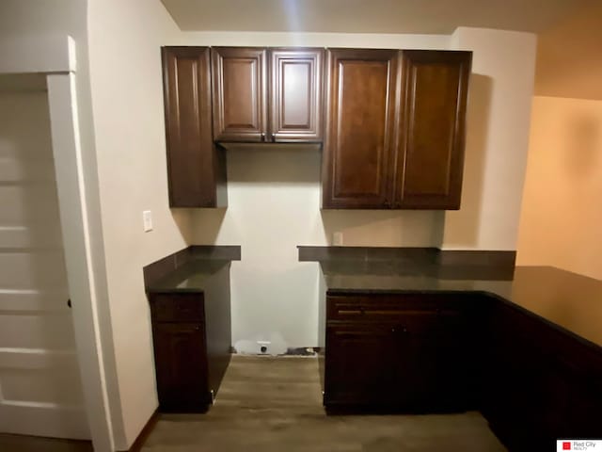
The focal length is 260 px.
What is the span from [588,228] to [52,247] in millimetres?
5151

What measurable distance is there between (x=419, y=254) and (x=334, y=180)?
40.7 inches

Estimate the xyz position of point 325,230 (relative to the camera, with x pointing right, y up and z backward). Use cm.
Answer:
(22, -4, -227)

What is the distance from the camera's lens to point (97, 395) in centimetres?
134

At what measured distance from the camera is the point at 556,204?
309 centimetres

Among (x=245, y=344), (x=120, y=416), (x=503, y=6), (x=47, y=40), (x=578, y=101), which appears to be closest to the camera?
(x=47, y=40)

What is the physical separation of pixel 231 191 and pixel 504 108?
7.25 ft

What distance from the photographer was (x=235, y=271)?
2340mm

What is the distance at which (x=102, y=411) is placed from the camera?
136cm

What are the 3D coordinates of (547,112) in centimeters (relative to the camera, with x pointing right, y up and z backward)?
(280, 128, -296)

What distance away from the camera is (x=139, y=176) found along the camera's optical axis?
5.00ft

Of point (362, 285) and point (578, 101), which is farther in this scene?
point (578, 101)

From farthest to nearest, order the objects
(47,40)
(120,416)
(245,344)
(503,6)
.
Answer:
1. (245,344)
2. (503,6)
3. (120,416)
4. (47,40)

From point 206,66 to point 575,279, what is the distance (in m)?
2.90

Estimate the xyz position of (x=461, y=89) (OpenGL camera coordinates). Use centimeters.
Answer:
(108, 91, -175)

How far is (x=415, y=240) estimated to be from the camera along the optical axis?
224cm

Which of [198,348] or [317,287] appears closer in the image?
[198,348]

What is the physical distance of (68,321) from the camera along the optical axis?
1466 millimetres

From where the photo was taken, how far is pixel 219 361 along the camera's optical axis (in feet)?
6.52

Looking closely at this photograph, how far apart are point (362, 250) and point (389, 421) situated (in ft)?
3.92

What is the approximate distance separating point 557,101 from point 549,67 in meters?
0.91

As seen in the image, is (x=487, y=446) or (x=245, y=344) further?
(x=245, y=344)

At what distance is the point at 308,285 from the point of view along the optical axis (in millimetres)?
2352
